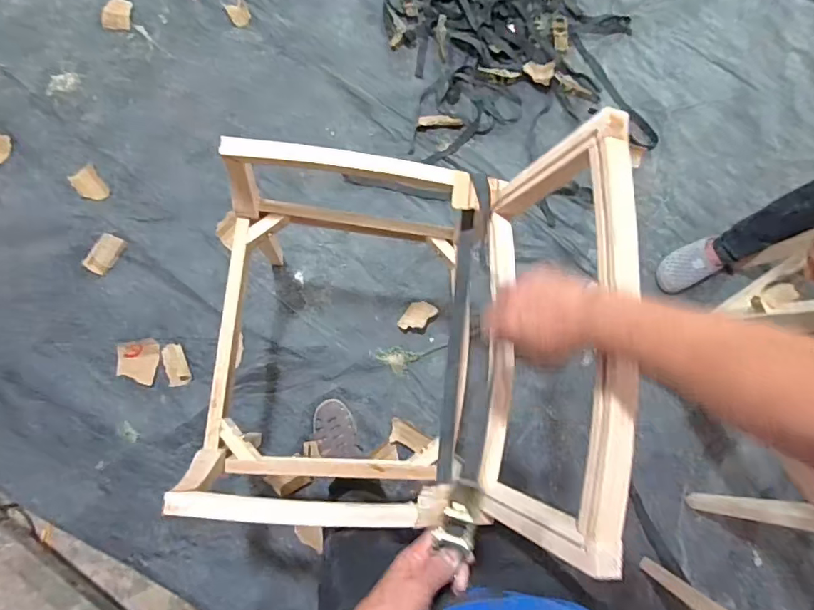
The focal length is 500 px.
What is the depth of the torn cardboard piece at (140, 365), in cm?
133.8
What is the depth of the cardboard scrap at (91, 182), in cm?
139.5
